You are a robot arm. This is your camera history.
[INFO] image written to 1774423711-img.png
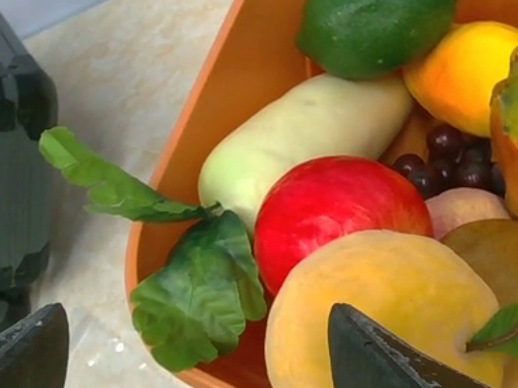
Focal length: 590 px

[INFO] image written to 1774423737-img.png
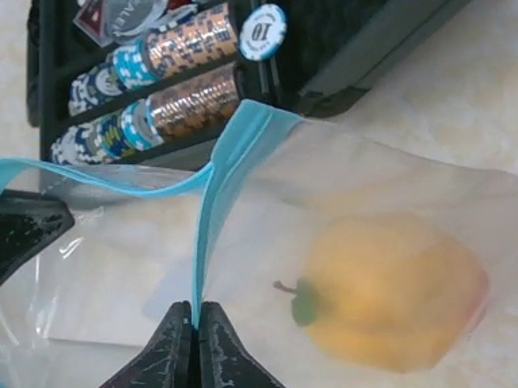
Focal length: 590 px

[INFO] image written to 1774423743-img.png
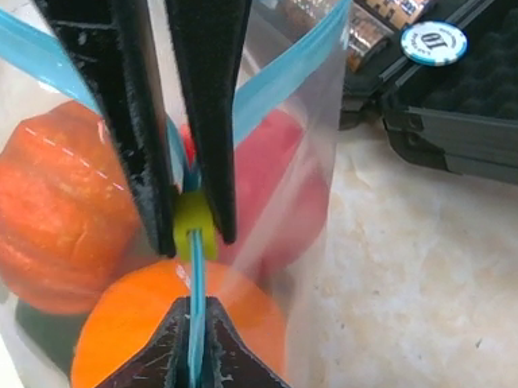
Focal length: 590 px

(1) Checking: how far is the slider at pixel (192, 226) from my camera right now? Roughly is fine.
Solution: 0.11m.
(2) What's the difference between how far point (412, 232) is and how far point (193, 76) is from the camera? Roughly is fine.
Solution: 0.30m.
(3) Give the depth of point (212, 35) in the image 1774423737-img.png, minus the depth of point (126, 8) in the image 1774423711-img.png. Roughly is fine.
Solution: -0.28m.
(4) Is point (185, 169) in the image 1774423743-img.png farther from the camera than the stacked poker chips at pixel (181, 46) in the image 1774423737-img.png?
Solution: Nope.
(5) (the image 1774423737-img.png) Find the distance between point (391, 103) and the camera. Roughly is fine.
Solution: 0.42m.
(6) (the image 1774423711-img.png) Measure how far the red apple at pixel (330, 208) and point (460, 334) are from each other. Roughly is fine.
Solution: 0.09m.
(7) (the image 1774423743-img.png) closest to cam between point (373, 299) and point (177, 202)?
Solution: Point (177, 202).
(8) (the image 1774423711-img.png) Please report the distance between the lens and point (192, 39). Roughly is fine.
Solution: 0.62m.
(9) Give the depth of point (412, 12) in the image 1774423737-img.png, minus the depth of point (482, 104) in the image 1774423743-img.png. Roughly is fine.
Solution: -0.06m.
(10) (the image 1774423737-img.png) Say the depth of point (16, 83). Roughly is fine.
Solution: 0.60m.
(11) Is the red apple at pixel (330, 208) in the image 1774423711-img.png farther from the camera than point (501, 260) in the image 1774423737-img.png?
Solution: Nope.
